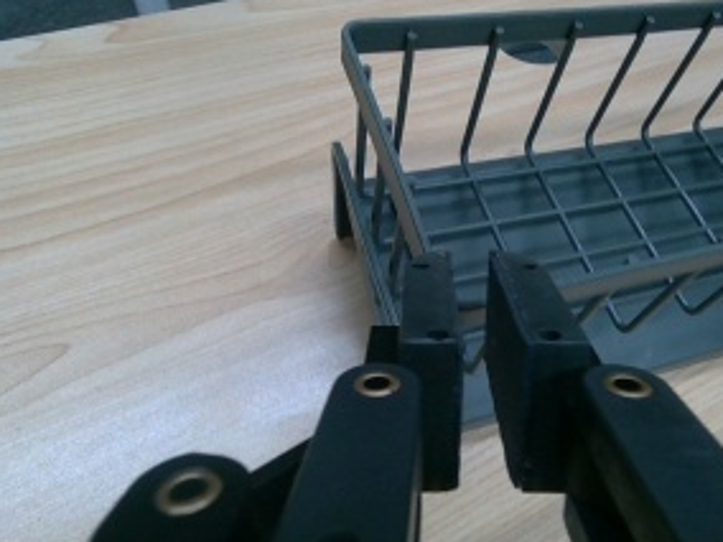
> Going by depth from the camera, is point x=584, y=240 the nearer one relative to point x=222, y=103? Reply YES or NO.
YES
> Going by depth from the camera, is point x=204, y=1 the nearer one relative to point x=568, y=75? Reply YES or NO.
NO
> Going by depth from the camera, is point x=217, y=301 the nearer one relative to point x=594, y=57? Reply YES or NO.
YES
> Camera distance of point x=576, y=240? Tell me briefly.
It's about 8.7 inches away.
